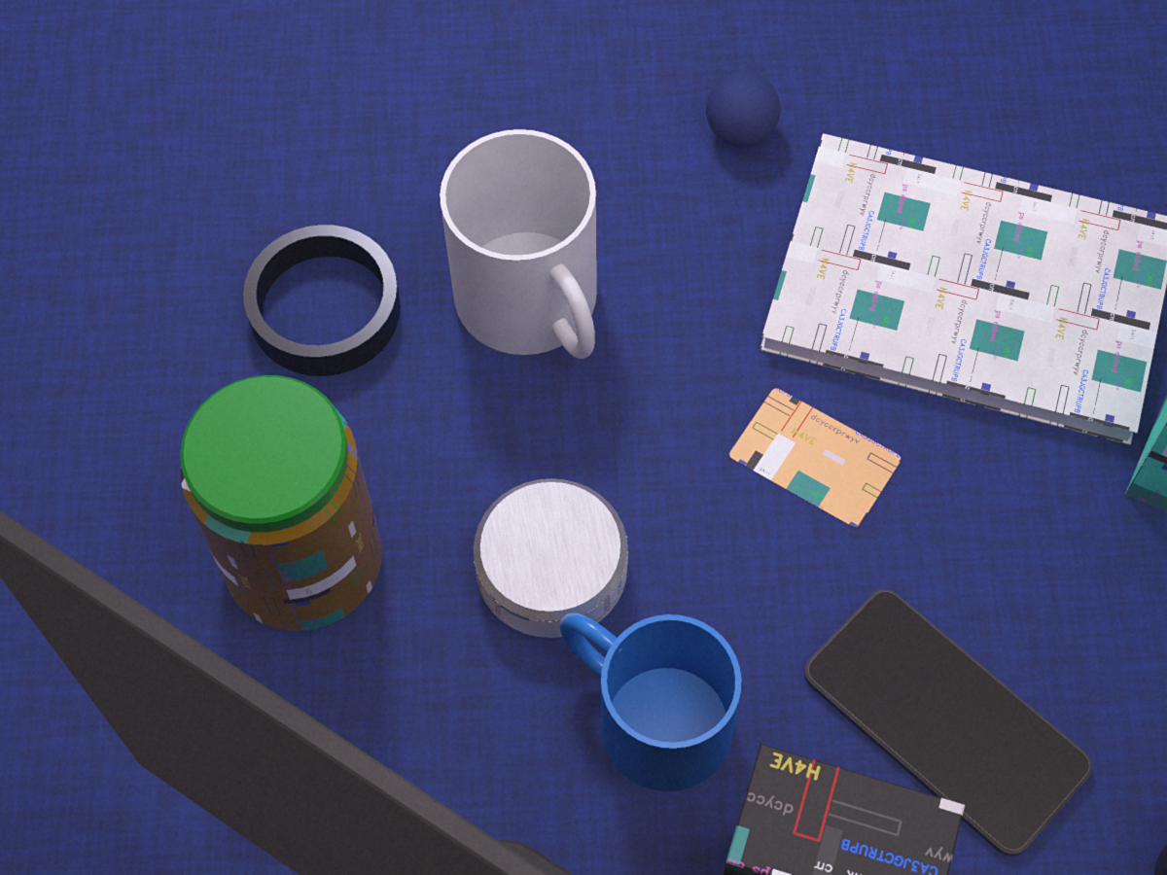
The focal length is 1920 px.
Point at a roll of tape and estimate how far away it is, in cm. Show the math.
Position in the image: (309, 249)
Opposite edges: (249, 321), (396, 279)
Apparent size = √((396 - 249)² + (321 - 279)²) = 153 px
Real size ≈ 9.0 cm
Distance from the camera = focal length · real size / apparent size = 1920 · 9.0 / 153 = 112.9 cm
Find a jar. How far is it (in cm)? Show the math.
Position in the image: (282, 502)
Opposite edges: (205, 538), (361, 466)
Apparent size = √((361 - 205)² + (538 - 466)²) = 172 px
Real size ≈ 8.6 cm
Distance from the camera = focal length · real size / apparent size = 1920 · 8.6 / 172 = 96.0 cm
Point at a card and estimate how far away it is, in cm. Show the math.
Position in the image: (815, 457)
Opposite edges: (752, 421), (879, 493)
Apparent size = √((879 - 752)² + (493 - 421)²) = 146 px
Real size ≈ 8.5 cm
Distance from the camera = focal length · real size / apparent size = 1920 · 8.5 / 146 = 111.8 cm
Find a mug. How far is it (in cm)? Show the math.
Position in the image: (517, 217)
Opposite edges: (517, 129), (519, 354)
Apparent size = √((519 - 517)² + (354 - 129)²) = 225 px
Real size ≈ 13.4 cm
Distance from the camera = focal length · real size / apparent size = 1920 · 13.4 / 225 = 114.3 cm
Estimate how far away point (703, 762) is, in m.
0.996
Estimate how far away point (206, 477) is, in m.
0.951
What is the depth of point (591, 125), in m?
1.220
